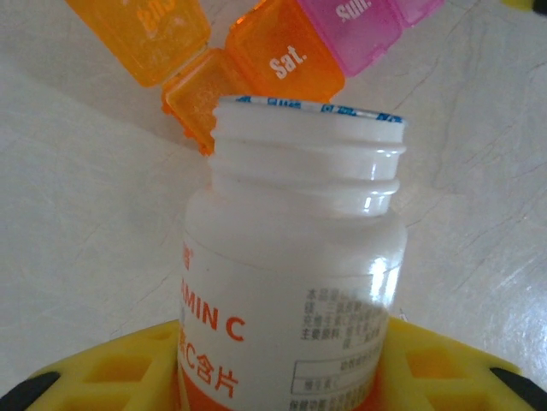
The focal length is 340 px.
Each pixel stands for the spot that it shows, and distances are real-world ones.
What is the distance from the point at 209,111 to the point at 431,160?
0.111 metres

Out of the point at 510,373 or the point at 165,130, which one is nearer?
the point at 510,373

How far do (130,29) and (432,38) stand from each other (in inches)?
5.09

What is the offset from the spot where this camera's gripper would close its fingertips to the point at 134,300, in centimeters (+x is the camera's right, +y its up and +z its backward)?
(-5.8, -0.5, -5.0)

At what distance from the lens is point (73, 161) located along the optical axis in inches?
4.96

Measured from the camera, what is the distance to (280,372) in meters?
0.061

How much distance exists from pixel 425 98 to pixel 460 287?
0.342 feet

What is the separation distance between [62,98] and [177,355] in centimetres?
10.1

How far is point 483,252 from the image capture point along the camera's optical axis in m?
0.182

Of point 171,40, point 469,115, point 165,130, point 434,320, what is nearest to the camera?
point 171,40

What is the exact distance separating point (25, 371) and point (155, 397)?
11.4 cm

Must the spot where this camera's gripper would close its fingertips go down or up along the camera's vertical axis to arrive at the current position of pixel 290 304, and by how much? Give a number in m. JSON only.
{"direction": "up", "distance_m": 0.018}

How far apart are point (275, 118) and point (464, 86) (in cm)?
14.3

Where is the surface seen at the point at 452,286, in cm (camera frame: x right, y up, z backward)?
(10.1, -4.4, -18.3)

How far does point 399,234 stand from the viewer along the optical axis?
6.6cm

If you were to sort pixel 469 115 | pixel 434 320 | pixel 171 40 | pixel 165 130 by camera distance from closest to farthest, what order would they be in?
pixel 171 40, pixel 165 130, pixel 469 115, pixel 434 320

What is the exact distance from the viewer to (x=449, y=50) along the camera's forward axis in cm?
15.3

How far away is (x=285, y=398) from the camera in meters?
0.062

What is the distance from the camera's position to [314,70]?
117 mm

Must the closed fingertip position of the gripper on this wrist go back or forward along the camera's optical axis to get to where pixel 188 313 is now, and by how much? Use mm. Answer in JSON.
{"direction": "back", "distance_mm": 24}

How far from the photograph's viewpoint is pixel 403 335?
7.8 centimetres

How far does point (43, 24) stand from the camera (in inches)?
4.52

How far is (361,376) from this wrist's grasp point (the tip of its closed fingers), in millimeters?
31

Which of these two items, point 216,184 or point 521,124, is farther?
point 521,124

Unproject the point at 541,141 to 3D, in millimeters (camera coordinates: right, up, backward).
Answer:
(144, 34, -176)

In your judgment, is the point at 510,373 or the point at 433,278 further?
the point at 433,278

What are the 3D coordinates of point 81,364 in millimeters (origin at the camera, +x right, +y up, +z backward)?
(-38, -32, -67)
